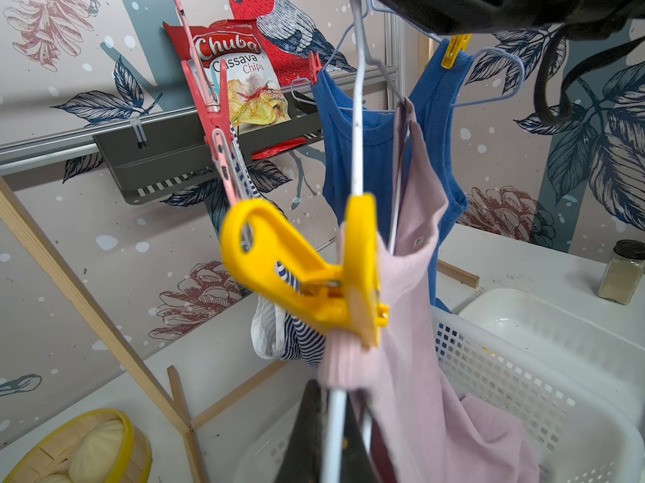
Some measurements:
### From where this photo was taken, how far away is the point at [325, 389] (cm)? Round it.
The point at [325, 389] sits about 8cm away.

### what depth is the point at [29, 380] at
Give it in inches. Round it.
20in, roughly.

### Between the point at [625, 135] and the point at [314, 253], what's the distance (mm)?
That's roughly 801mm.

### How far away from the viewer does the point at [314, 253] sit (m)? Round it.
I'd say 0.08m.

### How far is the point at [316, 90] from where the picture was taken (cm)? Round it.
That's 47cm.

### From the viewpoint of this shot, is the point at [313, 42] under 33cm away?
no

